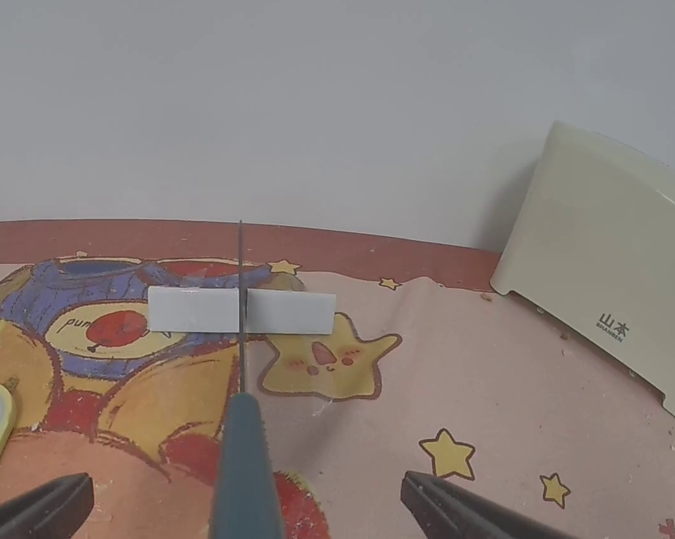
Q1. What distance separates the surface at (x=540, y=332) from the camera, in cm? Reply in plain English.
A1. The surface at (x=540, y=332) has a depth from the camera of 26.6 cm.

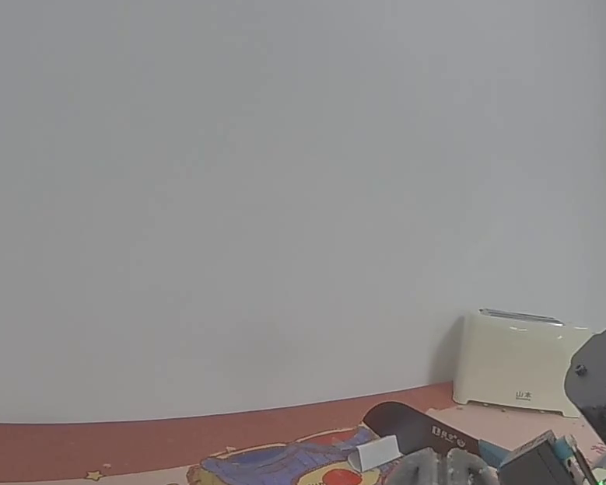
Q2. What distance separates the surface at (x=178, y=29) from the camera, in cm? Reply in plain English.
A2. The surface at (x=178, y=29) has a depth from the camera of 46.6 cm.

